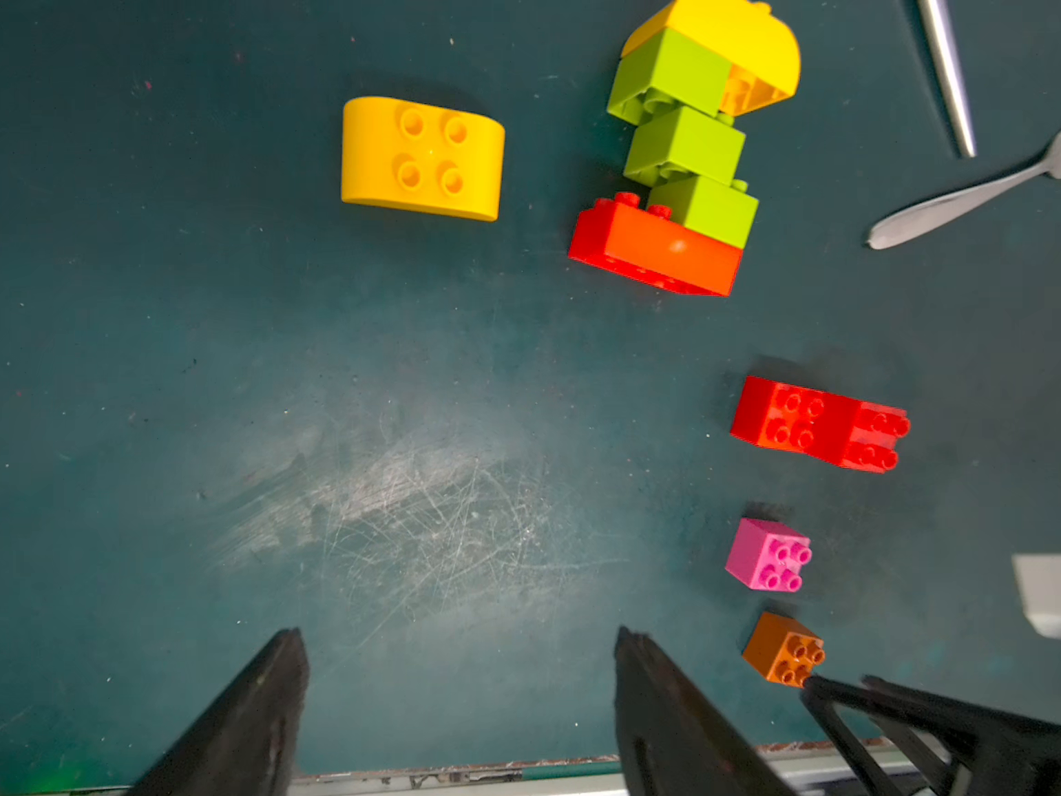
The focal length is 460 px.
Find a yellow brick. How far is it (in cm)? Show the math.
Position in the image: (423, 156)
Opposite edges: (343, 147), (502, 168)
Apparent size = sqrt((502 - 343)^2 + (168 - 147)^2) = 160 px
Real size: about 6.0 cm
Distance = focal length * real size / apparent size = 460 * 6.0 / 160 = 17.2 cm
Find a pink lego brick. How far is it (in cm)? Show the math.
Position in the image: (772, 552)
Opposite edges: (759, 589), (780, 523)
Apparent size = sqrt((780 - 759)^2 + (589 - 523)^2) = 69 px
Real size: about 3.7 cm
Distance = focal length * real size / apparent size = 460 * 3.7 / 69 = 24.7 cm
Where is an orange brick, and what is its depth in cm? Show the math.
Position in the image: (785, 649)
Opposite edges: (771, 681), (800, 623)
Apparent size = sqrt((800 - 771)^2 + (681 - 623)^2) = 65 px
Real size: about 3.8 cm
Distance = focal length * real size / apparent size = 460 * 3.8 / 65 = 26.9 cm
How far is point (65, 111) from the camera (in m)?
0.155
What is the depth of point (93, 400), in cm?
17.6
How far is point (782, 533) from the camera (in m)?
0.260
